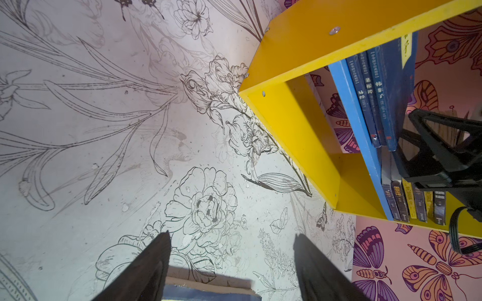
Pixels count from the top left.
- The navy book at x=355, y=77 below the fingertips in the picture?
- No.
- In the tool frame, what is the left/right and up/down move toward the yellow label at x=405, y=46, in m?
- Right by 0.228 m and up by 0.098 m.
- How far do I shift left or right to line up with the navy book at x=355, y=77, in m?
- Right by 0.152 m.
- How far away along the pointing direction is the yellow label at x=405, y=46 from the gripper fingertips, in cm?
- 18.4 cm.
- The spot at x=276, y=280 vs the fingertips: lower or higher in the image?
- Lower.
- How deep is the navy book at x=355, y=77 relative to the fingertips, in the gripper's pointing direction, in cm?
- 15.4 cm.
